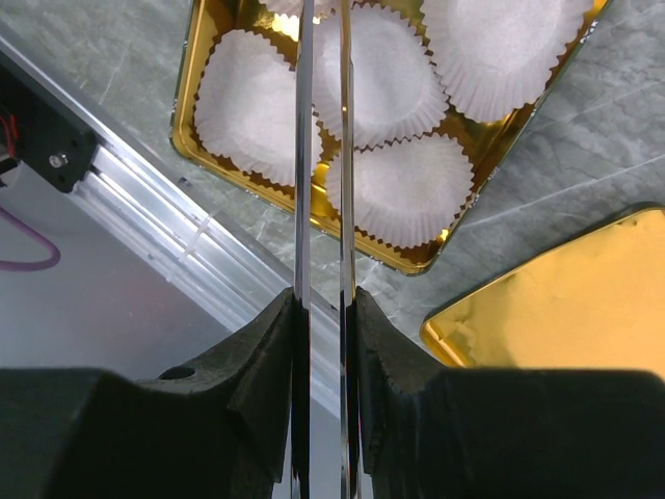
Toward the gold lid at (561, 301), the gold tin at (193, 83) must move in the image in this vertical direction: down.
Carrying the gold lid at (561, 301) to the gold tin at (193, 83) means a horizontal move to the left in the frame.
